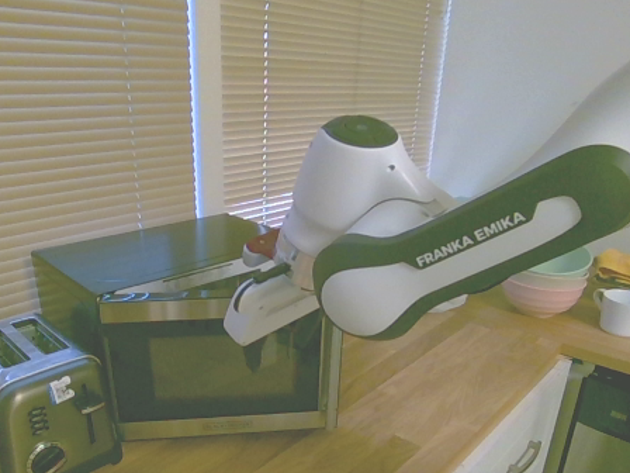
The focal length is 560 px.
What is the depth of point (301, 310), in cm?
67.5
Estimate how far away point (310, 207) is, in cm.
54.1
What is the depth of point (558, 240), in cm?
37.1
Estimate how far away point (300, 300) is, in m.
0.653
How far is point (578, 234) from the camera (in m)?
0.365
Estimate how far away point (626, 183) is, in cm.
34.1
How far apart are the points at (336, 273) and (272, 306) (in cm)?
16.9
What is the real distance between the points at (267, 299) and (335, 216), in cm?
11.9
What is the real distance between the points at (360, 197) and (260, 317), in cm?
17.5
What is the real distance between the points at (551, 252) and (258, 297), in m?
0.296
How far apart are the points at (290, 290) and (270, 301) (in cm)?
2.8
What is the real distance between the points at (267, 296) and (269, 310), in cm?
3.2
